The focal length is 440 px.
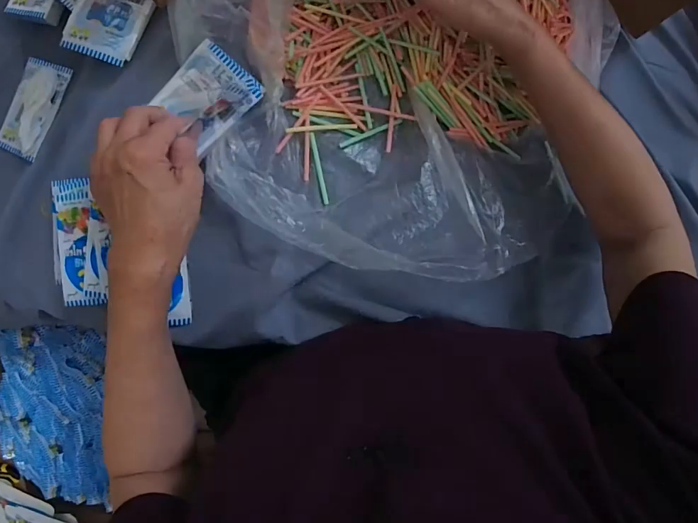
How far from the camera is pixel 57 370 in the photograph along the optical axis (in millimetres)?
541

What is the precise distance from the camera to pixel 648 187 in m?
0.274

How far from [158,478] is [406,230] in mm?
279

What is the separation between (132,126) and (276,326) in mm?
202

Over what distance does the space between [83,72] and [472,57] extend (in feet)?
1.221

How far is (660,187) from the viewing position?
0.273m

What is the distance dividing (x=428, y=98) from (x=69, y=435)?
68.0cm

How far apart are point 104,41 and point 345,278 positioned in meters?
0.305

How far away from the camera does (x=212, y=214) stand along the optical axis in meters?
0.362

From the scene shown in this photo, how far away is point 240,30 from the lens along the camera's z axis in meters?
0.334

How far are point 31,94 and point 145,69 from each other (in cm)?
13.5

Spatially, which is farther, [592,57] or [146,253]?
[592,57]

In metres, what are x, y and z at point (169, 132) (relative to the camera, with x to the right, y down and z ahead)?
(-0.130, -0.094, 0.292)

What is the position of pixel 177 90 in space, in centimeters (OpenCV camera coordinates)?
(-14.4, -14.7, 33.5)

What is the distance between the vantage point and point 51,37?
1.095ft

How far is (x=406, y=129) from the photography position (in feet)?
1.209

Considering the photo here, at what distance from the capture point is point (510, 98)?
361mm

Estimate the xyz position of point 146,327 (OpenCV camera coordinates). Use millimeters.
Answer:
(-141, 50, 284)

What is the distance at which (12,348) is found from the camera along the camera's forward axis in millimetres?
525

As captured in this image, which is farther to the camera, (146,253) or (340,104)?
(340,104)
